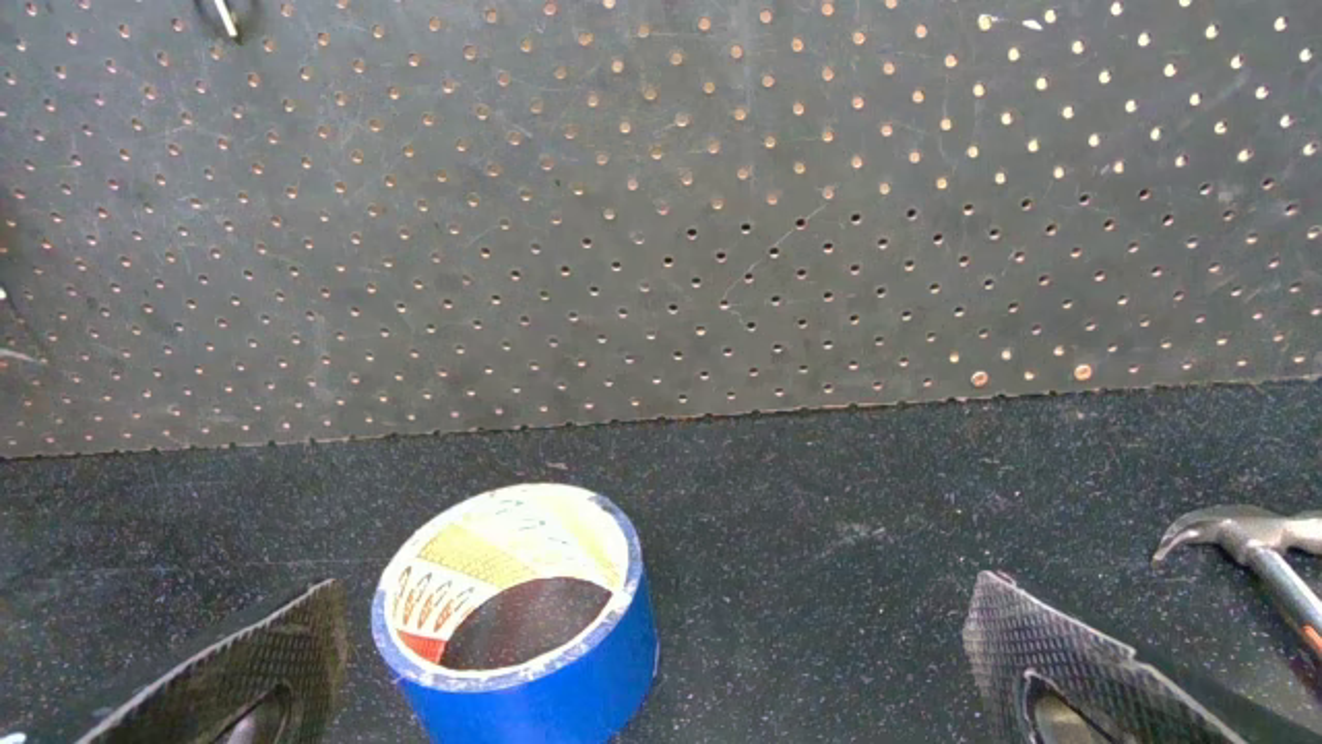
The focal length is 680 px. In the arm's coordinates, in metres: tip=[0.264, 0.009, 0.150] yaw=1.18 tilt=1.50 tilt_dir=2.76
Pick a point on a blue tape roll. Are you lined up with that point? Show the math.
Blue tape roll: pixel (562, 699)
Going straight down, the gripper lands: below the image
Gap right in the image ≈ -0.042 m
Gap up in the image ≈ 0.053 m
Image right, in the arm's axes = (cos(yaw), sin(yaw)) = (cos(1.18), sin(1.18)) = (0.381, 0.925)
Image up, in the arm's axes = (-sin(yaw), cos(yaw)) = (-0.925, 0.381)
Move = gap right · image right + gap up · image up = -0.042 · (0.381, 0.925) + 0.053 · (-0.925, 0.381) = (-0.065, -0.019) m
Goal = tip + move = (0.264, 0.009) + (-0.065, -0.019) = (0.199, -0.010) m
Length of the move = √((-0.065)² + (-0.019)²) = 0.068 m
Lined up (within 0.02 m)? 0.068 ≥ 0.02, so no
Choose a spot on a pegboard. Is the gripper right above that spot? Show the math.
Pegboard: pixel (397, 215)
Going straight down, the gripper lands: below the image
Gap right in the image ≈ -0.135 m
Gap up in the image ≈ 0.251 m
Image right, in the arm's axes = (cos(yaw), sin(yaw)) = (cos(1.18), sin(1.18)) = (0.381, 0.925)
Image up, in the arm's axes = (-sin(yaw), cos(yaw)) = (-0.925, 0.381)
Move = gap right · image right + gap up · image up = -0.135 · (0.381, 0.925) + 0.251 · (-0.925, 0.381) = (-0.284, -0.029) m
Goal = tip + move = (0.264, 0.009) + (-0.284, -0.029) = (-0.020, -0.020) m
Length of the move = √((-0.284)² + (-0.029)²) = 0.285 m
Lined up (within 0.02 m)? 0.285 ≥ 0.02, so no
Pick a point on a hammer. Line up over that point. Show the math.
Hammer: pixel (1250, 530)
Going straight down, the gripper lands: below the image
Gap right in the image ≈ 0.206 m
Gap up in the image ≈ 0.119 m
Image right, in the arm's axes = (cos(yaw), sin(yaw)) = (cos(1.18), sin(1.18)) = (0.381, 0.925)
Image up, in the arm's axes = (-sin(yaw), cos(yaw)) = (-0.925, 0.381)
Move = gap right · image right + gap up · image up = 0.206 · (0.381, 0.925) + 0.119 · (-0.925, 0.381) = (-0.032, 0.236) m
Goal = tip + move = (0.264, 0.009) + (-0.032, 0.236) = (0.232, 0.245) m
Length of the move = √((-0.032)² + 0.236²) = 0.238 m
Lined up before moving (within 0.02 m)? 0.238 ≥ 0.02, so no
